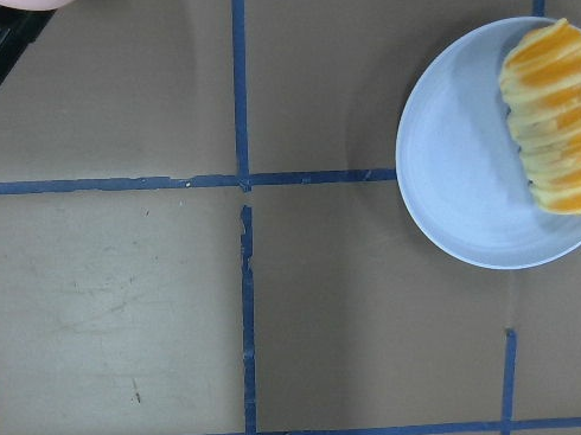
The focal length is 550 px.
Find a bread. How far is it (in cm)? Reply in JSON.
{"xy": [554, 115], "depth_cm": 41.4}
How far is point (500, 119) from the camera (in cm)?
45.8
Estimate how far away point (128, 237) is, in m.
0.47
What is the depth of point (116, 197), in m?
0.47
